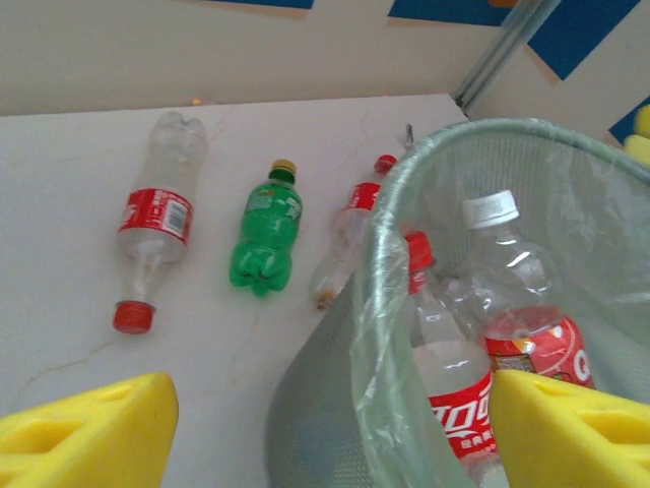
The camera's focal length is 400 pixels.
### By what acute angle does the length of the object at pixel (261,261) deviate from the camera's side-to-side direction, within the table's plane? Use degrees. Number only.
84

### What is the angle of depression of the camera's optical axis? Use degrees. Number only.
53

